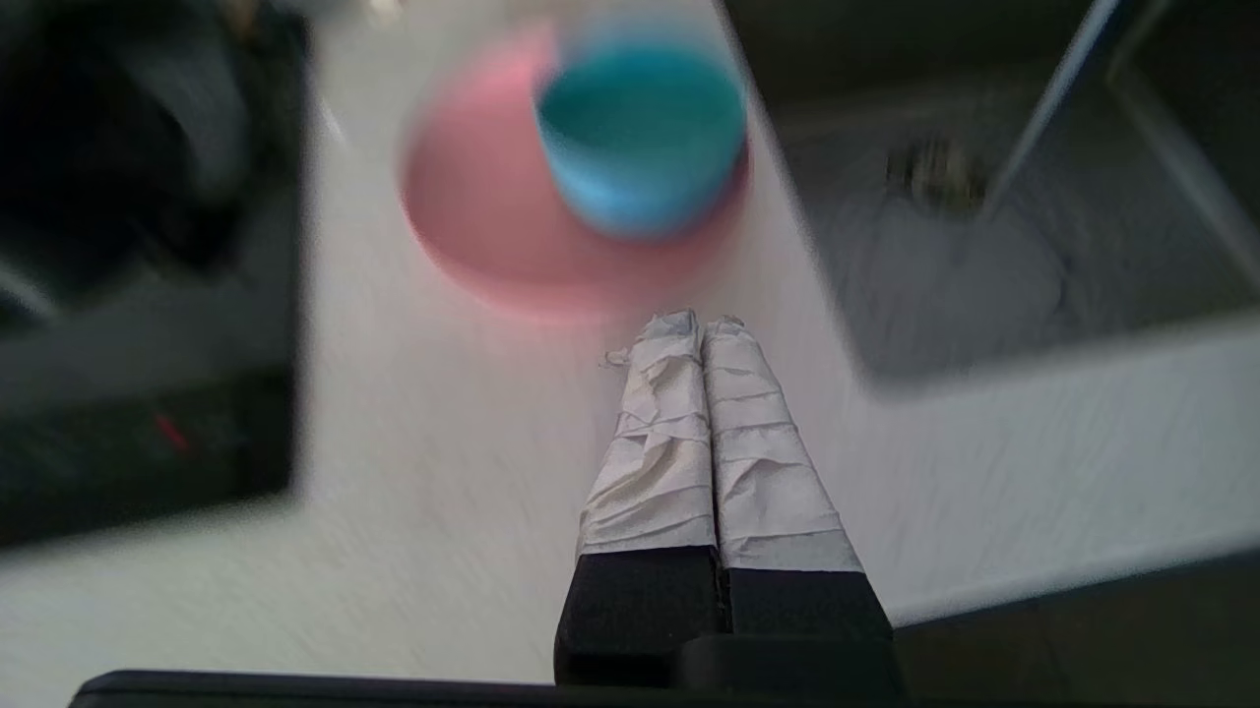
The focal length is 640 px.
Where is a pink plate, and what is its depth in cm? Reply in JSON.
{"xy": [548, 271], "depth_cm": 35.4}
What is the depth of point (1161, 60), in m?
0.651
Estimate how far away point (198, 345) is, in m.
0.350
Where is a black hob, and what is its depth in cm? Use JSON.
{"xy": [151, 111], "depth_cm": 41.9}
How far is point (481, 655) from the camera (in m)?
0.288
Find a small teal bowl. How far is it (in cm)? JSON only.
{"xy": [641, 101], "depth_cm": 38.3}
